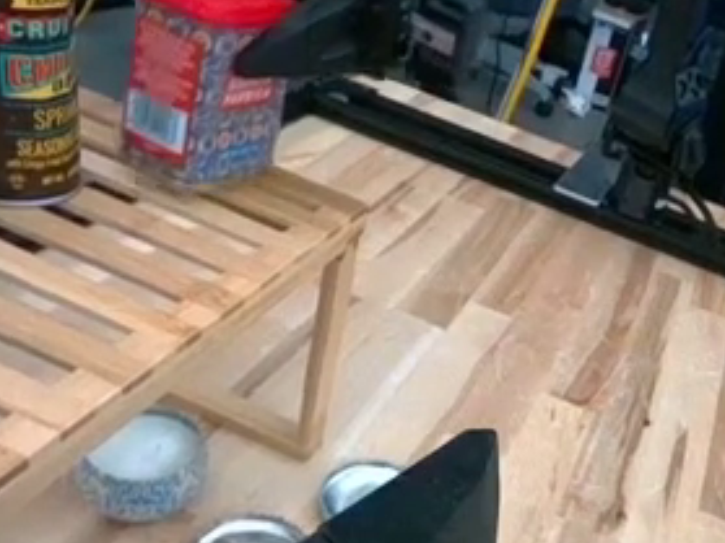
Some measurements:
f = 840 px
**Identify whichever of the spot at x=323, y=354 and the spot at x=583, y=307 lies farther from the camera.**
The spot at x=583, y=307.

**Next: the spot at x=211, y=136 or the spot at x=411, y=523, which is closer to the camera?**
The spot at x=411, y=523.

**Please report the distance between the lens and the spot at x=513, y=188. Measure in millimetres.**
875 millimetres.

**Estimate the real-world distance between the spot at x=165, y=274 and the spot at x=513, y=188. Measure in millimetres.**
572 millimetres.

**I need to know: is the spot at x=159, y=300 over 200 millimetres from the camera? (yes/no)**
Yes.

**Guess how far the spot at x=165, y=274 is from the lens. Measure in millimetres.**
361 millimetres.

